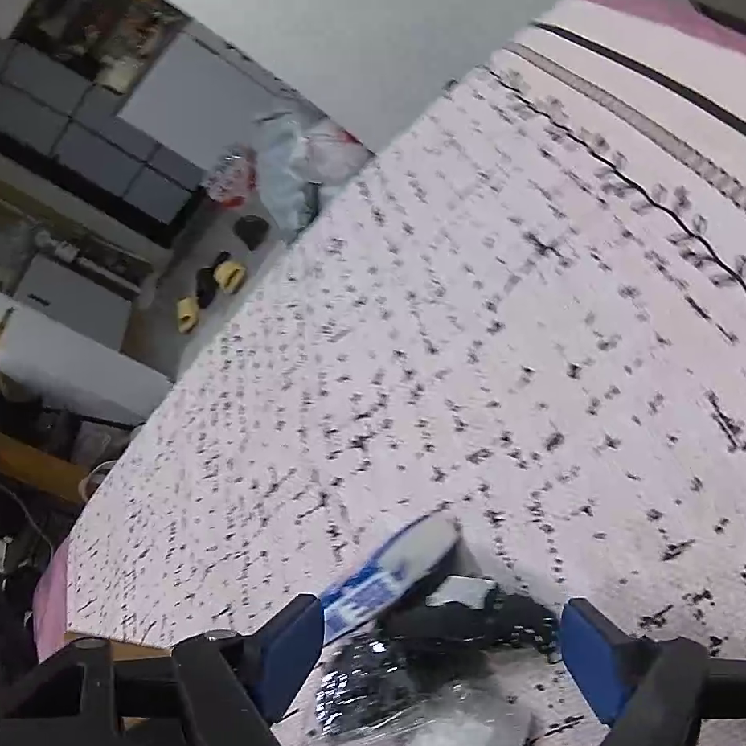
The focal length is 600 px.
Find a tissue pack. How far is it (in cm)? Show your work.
Location: (391, 576)
Endpoints: (371, 553), (401, 603)
Size in the image = √((401 - 371)² + (603 - 553)²) = 58 px
True size ≈ 2.3 cm
Depth = focal length · true size / size in the image = 600 · 2.3 / 58 = 23.8 cm
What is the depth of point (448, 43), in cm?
115.0
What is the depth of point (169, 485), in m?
0.555
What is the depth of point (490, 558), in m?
0.255
